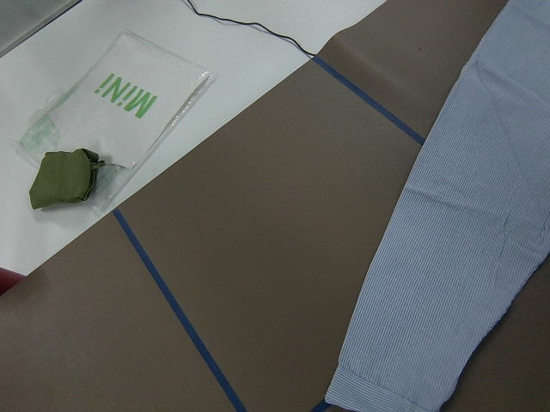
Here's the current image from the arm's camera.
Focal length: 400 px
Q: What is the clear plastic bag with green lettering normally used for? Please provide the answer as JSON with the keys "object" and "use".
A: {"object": "clear plastic bag", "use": "packaging and protecting items"}
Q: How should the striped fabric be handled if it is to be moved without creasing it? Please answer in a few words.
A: Lift it gently and keep it flat.
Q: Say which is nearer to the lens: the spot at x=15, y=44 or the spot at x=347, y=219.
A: The spot at x=347, y=219.
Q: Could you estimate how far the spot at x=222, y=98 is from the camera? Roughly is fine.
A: Around 31 inches.
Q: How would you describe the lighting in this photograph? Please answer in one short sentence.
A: The lighting is rather dim, although the main objects remain clearly visible.
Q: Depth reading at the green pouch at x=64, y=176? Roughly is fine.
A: Around 29 inches.
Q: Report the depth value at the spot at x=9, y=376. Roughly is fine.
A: Around 21 inches.
